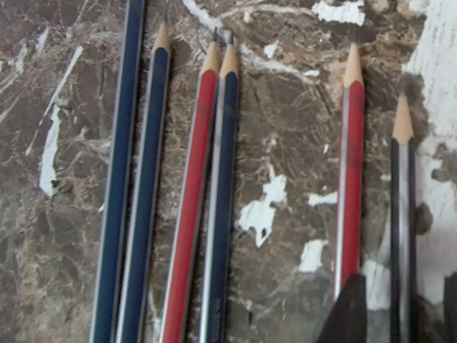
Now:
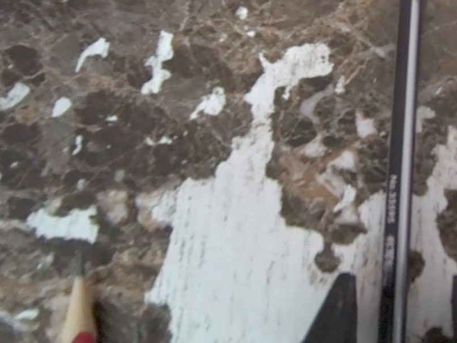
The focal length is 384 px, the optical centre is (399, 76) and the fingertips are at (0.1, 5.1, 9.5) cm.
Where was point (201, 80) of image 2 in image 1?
out of view
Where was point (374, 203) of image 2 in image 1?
out of view
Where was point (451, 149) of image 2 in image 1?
out of view
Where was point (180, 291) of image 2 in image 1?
[432, 66]
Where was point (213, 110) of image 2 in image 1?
out of view
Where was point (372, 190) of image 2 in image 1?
out of view
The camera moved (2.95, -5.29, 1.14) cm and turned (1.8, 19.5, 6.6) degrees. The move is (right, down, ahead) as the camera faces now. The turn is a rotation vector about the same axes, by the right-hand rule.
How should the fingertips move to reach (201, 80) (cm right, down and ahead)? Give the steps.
In image 1: out of view, so can't triangulate
Estimated depth ≈ 12.1 cm
Right of the camera = (x − centre x) × depth ÷ focal length = (201 − 399) × 12.1 ÷ 384 = -6.2 cm
Down from the camera = (y − centre y) × depth ÷ focal length = (80 − 76) × 12.1 ÷ 384 = 0.1 cm
From the fingertips = (right, down, depth) − fingertips = (-6.2, 0.1, 12.1) − (0.1, 5.1, 9.5) = (-6.3, -5.0, 2.6) cm
Between the fingers? no
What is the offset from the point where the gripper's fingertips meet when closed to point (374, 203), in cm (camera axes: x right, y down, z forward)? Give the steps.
In image 1: out of view, so can't triangulate
Estimated depth ≈ 10.6 cm
Right of the camera ≈ -0.7 cm
Down from the camera ≈ 3.3 cm
From the fingertips = (right, down, depth) − fingertips = (-0.7, 3.3, 10.6) − (0.1, 5.1, 9.5) = (-0.8, -1.8, 1.1) cm
Between the fingers? no
